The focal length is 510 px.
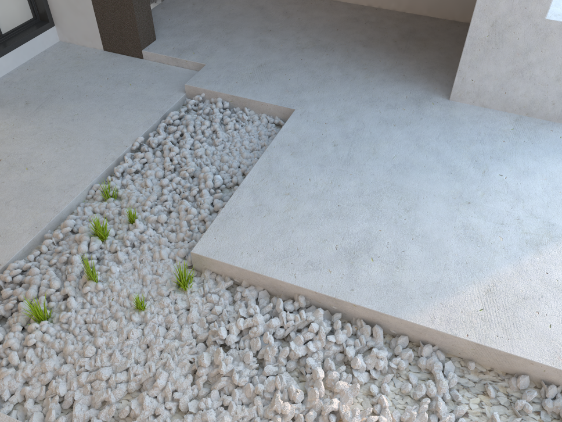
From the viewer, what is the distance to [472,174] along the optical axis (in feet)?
8.23

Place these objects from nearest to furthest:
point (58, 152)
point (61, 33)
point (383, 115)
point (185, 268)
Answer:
point (185, 268) → point (58, 152) → point (383, 115) → point (61, 33)

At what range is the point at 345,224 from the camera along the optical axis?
2.24 meters

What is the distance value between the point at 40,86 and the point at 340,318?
7.82 ft

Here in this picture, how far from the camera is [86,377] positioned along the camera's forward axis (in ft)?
5.76

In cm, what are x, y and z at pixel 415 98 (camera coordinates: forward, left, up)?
(303, -78, 65)

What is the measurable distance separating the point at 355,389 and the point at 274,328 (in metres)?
0.38

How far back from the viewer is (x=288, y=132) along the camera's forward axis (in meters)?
2.76

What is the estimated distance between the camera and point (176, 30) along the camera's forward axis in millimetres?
3671

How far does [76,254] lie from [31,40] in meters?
1.97

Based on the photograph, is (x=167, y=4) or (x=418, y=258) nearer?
(x=418, y=258)

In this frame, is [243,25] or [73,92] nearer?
[73,92]

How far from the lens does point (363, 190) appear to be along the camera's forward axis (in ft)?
7.90

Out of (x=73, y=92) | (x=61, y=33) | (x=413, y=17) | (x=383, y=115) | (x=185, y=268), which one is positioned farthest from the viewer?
(x=413, y=17)

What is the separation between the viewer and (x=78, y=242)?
7.35 ft

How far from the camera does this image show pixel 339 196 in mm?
2373

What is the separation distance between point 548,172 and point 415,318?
121 cm

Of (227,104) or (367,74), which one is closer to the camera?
(227,104)

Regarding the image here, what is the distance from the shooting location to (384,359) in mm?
1813

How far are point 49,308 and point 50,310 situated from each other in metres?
0.01

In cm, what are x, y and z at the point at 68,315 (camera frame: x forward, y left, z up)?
(191, 80, -39)

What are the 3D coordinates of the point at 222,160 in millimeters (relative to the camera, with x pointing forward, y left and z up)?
(2699, 306, 261)

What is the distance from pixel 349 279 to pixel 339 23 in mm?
2411
